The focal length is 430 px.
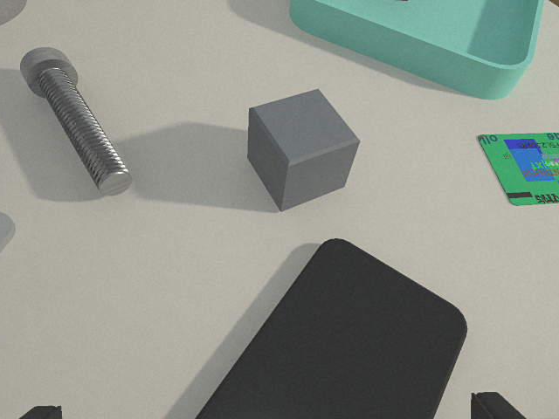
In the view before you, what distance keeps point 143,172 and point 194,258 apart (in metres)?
0.06

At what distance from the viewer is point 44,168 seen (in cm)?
21.9

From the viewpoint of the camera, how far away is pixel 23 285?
0.606 ft

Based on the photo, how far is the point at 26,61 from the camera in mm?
229

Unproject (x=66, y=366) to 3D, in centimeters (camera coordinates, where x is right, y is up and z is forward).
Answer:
(-8.1, -6.0, 16.8)

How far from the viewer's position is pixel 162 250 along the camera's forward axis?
0.20 m

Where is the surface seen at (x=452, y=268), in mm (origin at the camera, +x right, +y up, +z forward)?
(86, -29, 206)

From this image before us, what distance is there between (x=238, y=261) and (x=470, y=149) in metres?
0.16

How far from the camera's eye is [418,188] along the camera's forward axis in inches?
9.15

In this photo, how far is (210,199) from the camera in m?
0.22

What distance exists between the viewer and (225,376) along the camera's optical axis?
0.537ft

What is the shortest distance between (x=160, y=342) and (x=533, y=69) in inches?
12.36

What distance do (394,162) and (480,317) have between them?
0.313ft

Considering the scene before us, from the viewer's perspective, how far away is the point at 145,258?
196 mm

